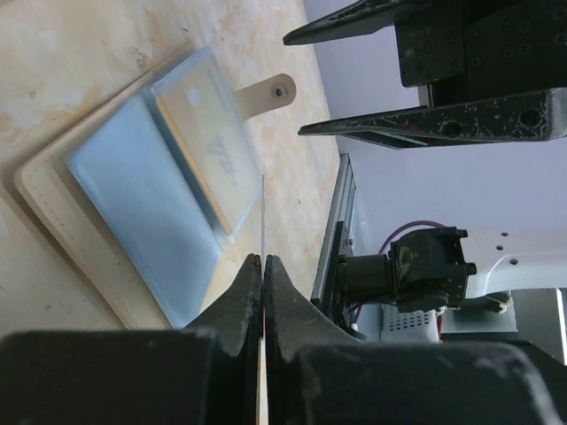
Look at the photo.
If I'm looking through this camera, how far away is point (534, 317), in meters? 1.043 m.
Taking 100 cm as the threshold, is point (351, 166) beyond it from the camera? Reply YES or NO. NO.
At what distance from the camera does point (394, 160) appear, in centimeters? 74.0 cm.
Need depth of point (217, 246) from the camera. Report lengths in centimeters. 21.0 cm.
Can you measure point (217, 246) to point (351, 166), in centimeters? 58.7 cm.
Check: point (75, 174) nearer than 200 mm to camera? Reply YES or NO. YES.
